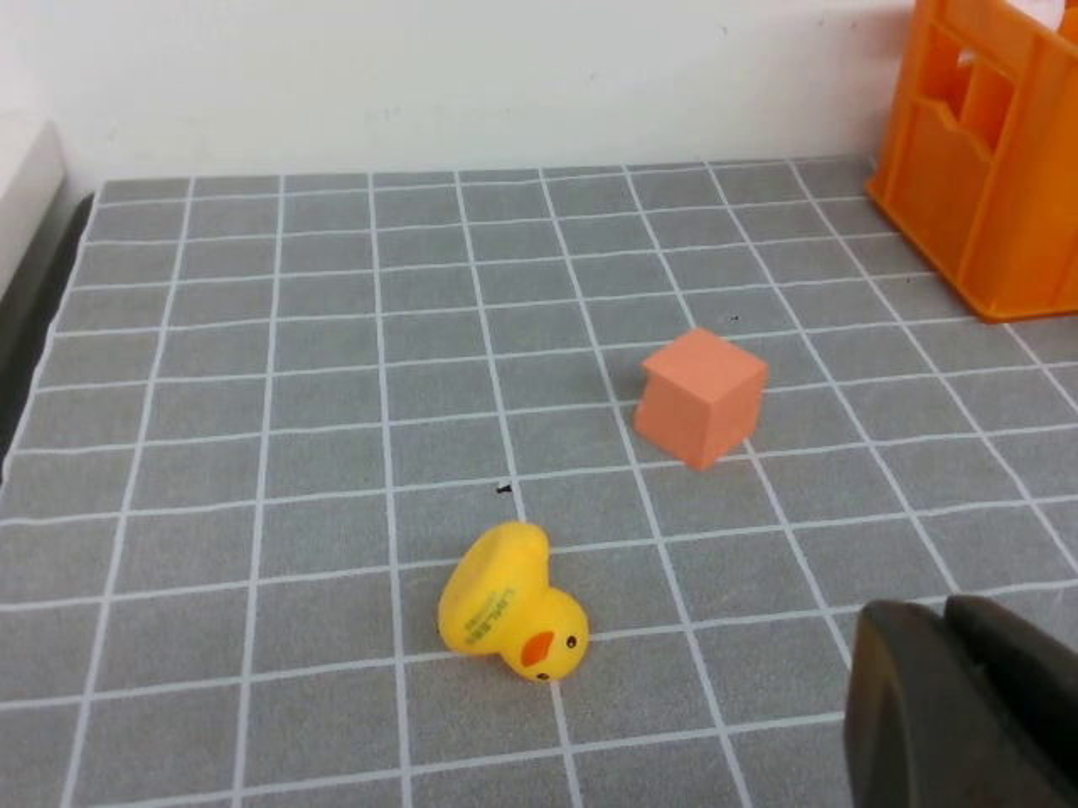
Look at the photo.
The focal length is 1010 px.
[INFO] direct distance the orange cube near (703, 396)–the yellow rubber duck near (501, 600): 13 cm
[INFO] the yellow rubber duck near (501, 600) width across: 5 cm
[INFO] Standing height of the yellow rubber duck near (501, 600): 4 cm
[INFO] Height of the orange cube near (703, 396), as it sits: 4 cm
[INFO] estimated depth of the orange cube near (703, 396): 40 cm
